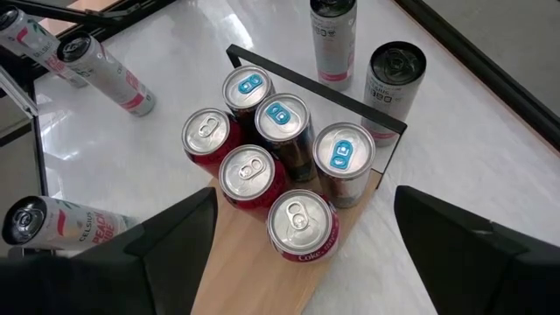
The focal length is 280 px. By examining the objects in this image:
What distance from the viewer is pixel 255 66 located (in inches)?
11.69

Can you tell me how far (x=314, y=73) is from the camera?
493mm

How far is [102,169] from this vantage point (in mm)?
510

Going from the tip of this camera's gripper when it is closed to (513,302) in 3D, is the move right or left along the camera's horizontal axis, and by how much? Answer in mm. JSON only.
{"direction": "right", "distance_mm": 41}

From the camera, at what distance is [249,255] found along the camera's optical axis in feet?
1.17

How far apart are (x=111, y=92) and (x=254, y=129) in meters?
0.31

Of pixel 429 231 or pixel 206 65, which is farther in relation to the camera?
pixel 206 65

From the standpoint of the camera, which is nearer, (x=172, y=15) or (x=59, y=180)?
(x=59, y=180)

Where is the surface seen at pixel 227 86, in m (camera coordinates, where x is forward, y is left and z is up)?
(0.294, 0.053, 0.073)

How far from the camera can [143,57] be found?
59.6 cm

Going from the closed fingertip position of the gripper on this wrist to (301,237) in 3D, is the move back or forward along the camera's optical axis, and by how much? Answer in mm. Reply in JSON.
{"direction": "forward", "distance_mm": 125}

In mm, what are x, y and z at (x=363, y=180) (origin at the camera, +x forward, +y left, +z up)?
(256, -75, -21)

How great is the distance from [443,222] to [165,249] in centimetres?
7.6

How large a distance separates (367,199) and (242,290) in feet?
0.62

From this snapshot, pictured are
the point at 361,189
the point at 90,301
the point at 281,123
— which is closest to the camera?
the point at 90,301

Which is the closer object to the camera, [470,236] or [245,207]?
[470,236]

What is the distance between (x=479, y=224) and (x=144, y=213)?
0.47 meters

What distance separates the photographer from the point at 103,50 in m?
0.42

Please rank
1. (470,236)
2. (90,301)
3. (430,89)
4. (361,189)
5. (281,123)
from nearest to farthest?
(90,301), (470,236), (281,123), (361,189), (430,89)

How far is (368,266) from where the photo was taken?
36.4 cm

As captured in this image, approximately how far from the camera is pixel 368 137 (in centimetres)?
24.3

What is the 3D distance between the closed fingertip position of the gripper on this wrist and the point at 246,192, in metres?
0.15

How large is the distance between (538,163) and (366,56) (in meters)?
0.29

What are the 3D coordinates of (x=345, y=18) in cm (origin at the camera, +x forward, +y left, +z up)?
(33.4, -7.7, 16.3)

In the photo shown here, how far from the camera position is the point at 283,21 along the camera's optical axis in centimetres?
55.2

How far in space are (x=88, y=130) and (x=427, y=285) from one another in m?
0.63

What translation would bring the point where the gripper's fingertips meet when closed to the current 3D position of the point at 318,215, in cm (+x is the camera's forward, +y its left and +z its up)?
(12.9, -2.2, -3.0)
